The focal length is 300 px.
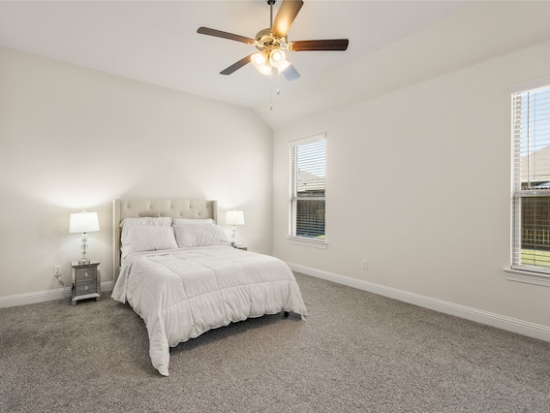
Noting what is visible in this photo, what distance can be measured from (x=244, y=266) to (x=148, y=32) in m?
2.61

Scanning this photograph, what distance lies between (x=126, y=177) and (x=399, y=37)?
12.5ft

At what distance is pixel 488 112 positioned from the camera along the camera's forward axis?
3.07 m

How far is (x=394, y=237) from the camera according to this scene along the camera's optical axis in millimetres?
3903

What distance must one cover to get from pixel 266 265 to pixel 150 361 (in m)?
1.32

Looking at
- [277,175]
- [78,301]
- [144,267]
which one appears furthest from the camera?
[277,175]

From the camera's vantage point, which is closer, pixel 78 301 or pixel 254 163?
pixel 78 301

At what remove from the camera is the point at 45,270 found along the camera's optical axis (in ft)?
11.5

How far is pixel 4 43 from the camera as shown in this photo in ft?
10.5

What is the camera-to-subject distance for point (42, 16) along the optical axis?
2.78m

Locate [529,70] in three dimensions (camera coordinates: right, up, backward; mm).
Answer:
(2331, 1252, -2830)

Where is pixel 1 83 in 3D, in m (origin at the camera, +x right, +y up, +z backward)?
(-3.11, 1.39, -3.24)

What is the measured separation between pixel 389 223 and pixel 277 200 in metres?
2.31

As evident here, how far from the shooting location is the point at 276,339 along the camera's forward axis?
2605 millimetres

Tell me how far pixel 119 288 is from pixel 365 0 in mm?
3815

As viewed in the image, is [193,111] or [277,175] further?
[277,175]

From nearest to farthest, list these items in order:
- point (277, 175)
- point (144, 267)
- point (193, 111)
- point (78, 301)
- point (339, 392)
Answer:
point (339, 392), point (144, 267), point (78, 301), point (193, 111), point (277, 175)

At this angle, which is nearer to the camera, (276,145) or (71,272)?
(71,272)

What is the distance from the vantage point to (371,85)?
3948 mm

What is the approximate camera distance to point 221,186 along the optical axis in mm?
5163

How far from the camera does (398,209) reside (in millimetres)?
3863

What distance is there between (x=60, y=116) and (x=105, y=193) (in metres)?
1.08

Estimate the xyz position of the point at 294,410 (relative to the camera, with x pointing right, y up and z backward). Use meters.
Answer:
(0.11, -1.18, -1.72)
